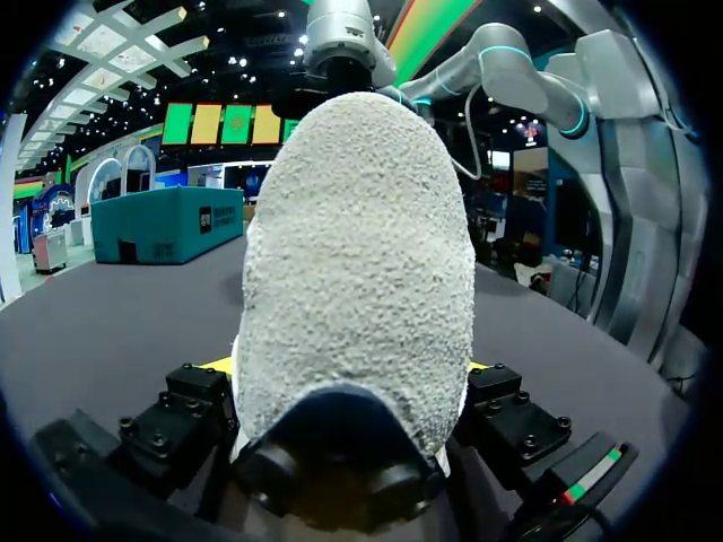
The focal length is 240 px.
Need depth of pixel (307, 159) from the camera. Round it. Approx. 0.06 meters
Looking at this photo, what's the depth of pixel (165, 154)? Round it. Approx. 3.64 meters
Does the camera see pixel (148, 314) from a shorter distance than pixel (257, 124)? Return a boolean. True
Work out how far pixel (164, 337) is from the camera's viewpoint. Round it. Approx. 0.15 meters
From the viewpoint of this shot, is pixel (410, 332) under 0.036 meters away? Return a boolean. False
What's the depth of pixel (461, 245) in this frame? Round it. Approx. 0.06 meters
